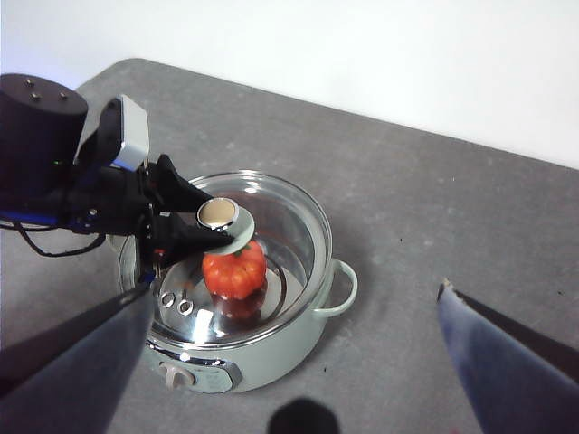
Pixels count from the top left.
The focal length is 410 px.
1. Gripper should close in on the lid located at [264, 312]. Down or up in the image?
down
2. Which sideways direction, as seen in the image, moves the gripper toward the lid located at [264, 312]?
left
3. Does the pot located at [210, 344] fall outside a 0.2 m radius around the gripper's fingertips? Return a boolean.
True
